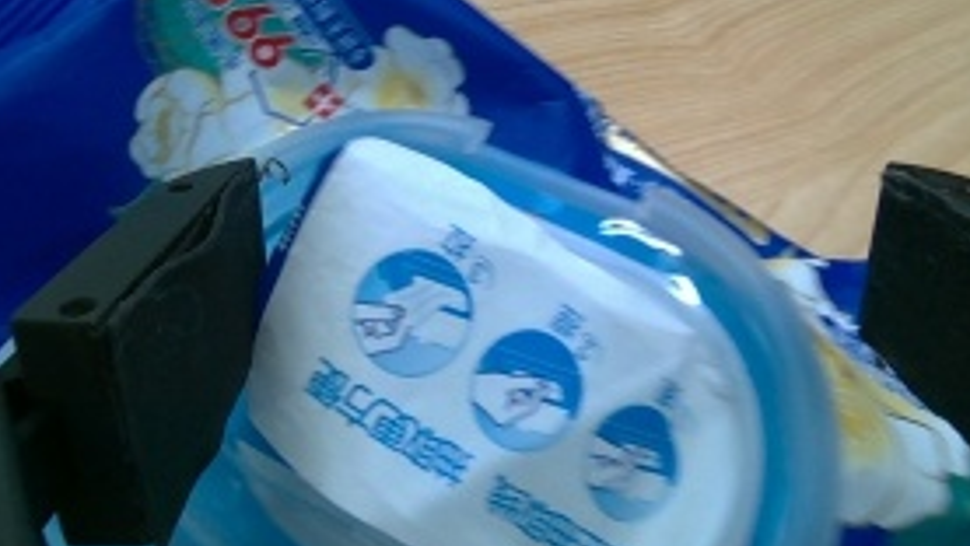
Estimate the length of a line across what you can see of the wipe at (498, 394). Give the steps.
True span: about 6.2 cm
Endpoints: (278, 279), (750, 525)
Apparent span = sqrt((750 - 278)^2 + (525 - 279)^2) = 532 px
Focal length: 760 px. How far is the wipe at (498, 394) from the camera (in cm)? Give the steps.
Distance from the camera = focal length * true span / apparent span = 760 * 6.2 / 532 = 8.9 cm
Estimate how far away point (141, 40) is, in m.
0.104
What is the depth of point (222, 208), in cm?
8.1
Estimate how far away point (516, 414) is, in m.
0.089
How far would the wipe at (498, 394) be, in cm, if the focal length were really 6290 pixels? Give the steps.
Distance from the camera = focal length * true span / apparent span = 6290 * 6.2 / 532 = 73.3 cm
